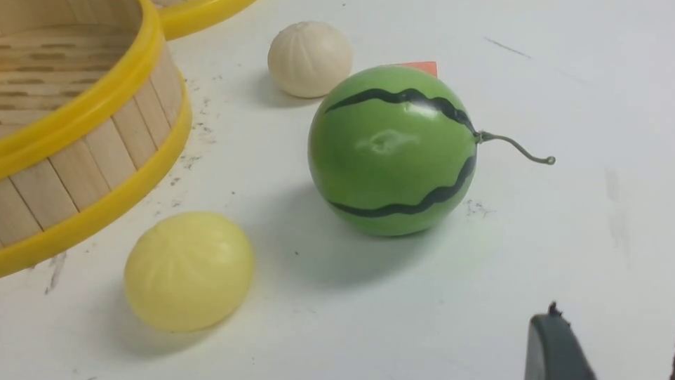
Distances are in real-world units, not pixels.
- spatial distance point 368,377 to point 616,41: 28.3cm.
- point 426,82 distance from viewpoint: 26.8cm.
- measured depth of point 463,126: 26.7cm.
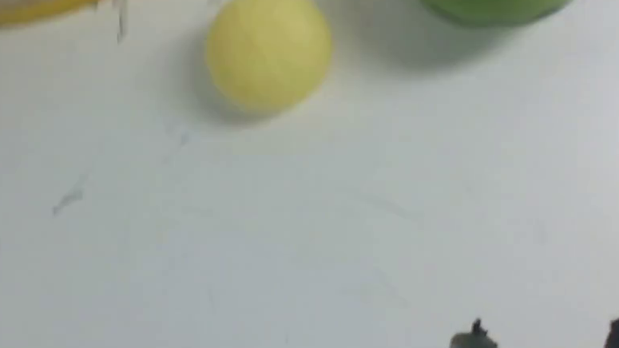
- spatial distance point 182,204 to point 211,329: 5.7cm.
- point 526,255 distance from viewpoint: 30.0cm.
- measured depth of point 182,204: 32.0cm.
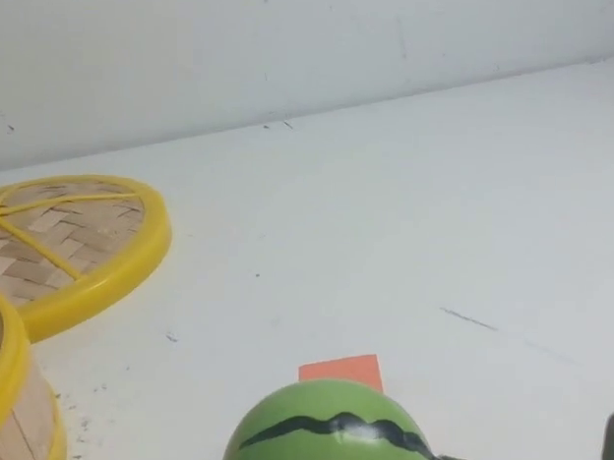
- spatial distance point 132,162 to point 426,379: 40.3cm.
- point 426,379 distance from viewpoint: 41.8cm.
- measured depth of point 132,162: 74.4cm.
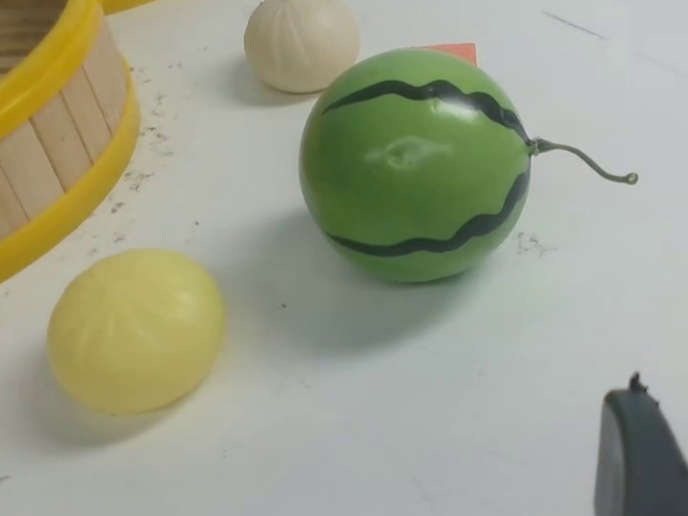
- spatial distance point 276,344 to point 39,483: 8.3cm.
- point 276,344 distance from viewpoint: 29.4cm.
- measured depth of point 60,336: 26.7cm.
